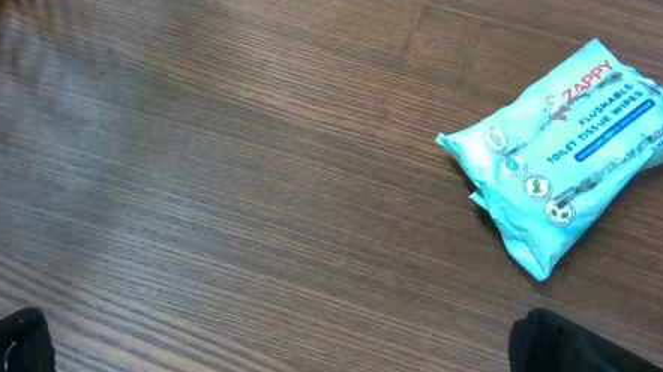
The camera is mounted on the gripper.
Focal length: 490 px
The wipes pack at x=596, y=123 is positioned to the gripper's right.
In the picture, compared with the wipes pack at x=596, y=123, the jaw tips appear lower.
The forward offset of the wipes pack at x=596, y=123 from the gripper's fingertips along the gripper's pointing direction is 156 millimetres.
